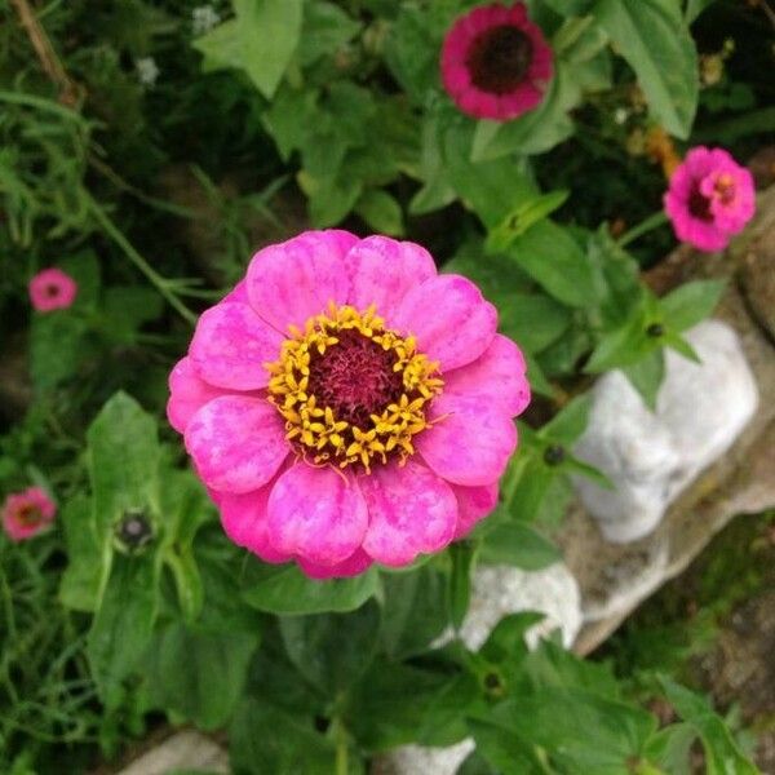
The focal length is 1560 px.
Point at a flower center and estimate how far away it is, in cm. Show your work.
Location: (351, 389)
Edges: (280, 353), (426, 426)
Size in pixels = √((426 - 280)² + (426 - 353)²) = 163 px
Physical size ≈ 3.4 cm
Depth = focal length · physical size / size in pixels = 1560 · 3.4 / 163 = 32.5 cm
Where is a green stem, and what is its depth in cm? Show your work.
Location: (142, 264)
Edges: (91, 199), (194, 323)
Size in pixels = √((194 - 91)² + (323 - 199)²) = 161 px
Physical size ≈ 5.2 cm
Depth = focal length · physical size / size in pixels = 1560 · 5.2 / 161 = 50.4 cm
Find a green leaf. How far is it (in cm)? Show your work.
Location: (123, 624)
Edges: (105, 704), (141, 556)
Size in pixels = √((141 - 105)² + (704 - 556)²) = 152 px
Physical size ≈ 3.8 cm
Depth = focal length · physical size / size in pixels = 1560 · 3.8 / 152 = 39.0 cm
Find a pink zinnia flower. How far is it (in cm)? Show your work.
Location: (348, 403)
Edges: (169, 419), (528, 390)
Size in pixels = √((528 - 169)² + (419 - 390)²) = 360 px
Physical size ≈ 7.5 cm
Depth = focal length · physical size / size in pixels = 1560 · 7.5 / 360 = 32.5 cm
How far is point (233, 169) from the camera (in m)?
0.606
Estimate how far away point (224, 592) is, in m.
0.418
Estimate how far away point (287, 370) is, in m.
0.326
